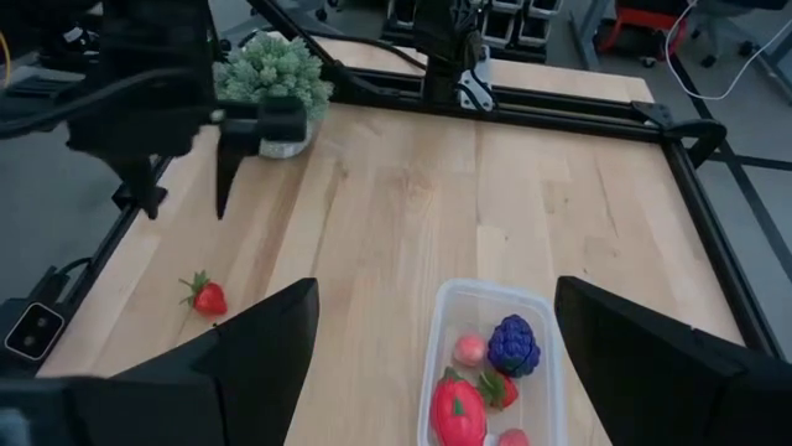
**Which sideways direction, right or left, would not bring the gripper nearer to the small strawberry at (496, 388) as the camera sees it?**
Left

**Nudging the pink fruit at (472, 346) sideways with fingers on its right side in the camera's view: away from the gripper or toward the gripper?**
Toward the gripper

